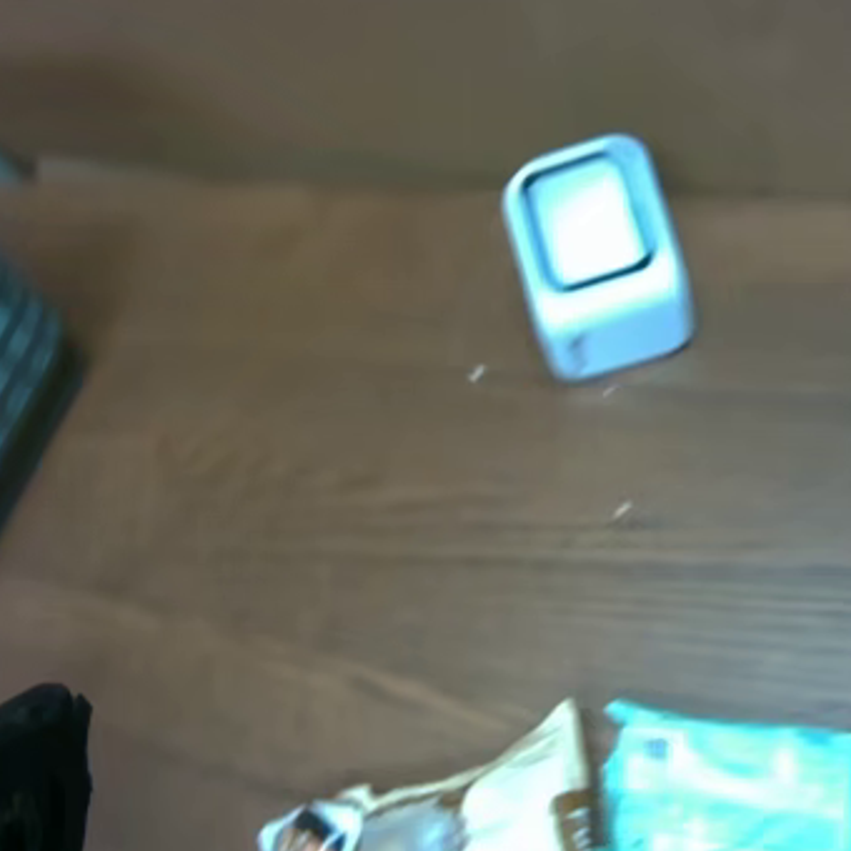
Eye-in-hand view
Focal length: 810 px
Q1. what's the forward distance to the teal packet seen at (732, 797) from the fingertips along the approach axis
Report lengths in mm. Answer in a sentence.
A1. The fingertips would draw even with the teal packet seen at (732, 797) after a forward move of 205 millimeters.

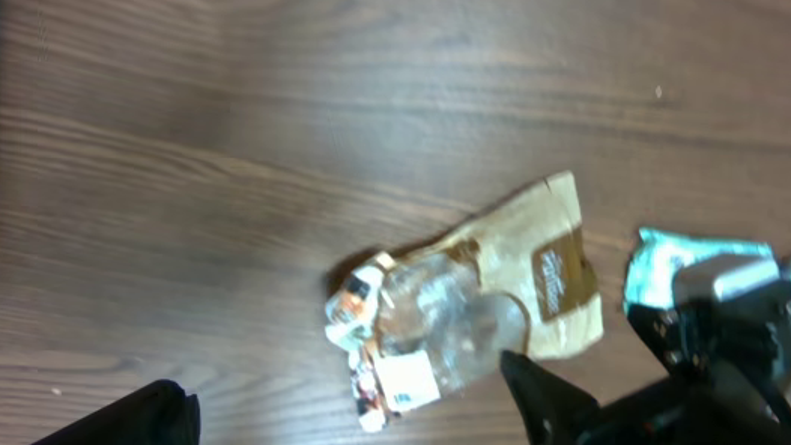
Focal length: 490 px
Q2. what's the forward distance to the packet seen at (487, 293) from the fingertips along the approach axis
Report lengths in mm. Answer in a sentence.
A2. The fingertips would draw even with the packet seen at (487, 293) after a forward move of 245 millimeters.

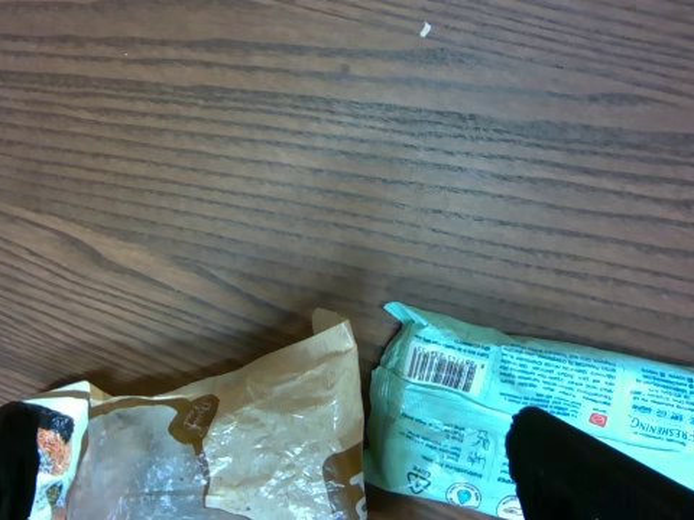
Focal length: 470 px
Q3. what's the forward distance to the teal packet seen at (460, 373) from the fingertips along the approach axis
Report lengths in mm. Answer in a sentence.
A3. The fingertips would draw even with the teal packet seen at (460, 373) after a forward move of 74 millimeters.

